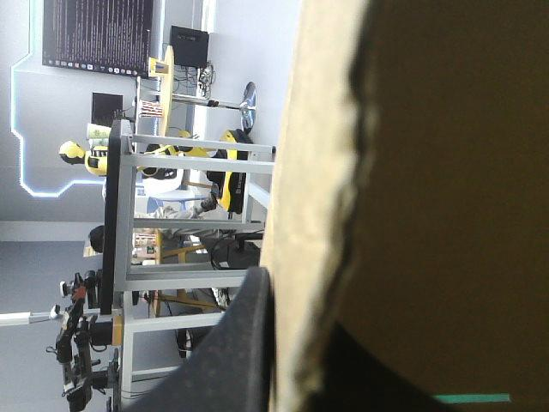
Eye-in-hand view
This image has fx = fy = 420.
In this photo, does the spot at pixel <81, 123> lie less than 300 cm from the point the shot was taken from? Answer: no
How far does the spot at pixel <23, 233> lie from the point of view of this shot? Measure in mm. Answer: The depth is 4639 mm.
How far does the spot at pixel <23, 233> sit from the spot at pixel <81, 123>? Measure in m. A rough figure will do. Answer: Somewhere around 1.35 m.
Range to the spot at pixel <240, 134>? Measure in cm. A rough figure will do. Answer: It's about 328 cm away.
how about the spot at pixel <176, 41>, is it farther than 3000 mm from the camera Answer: yes
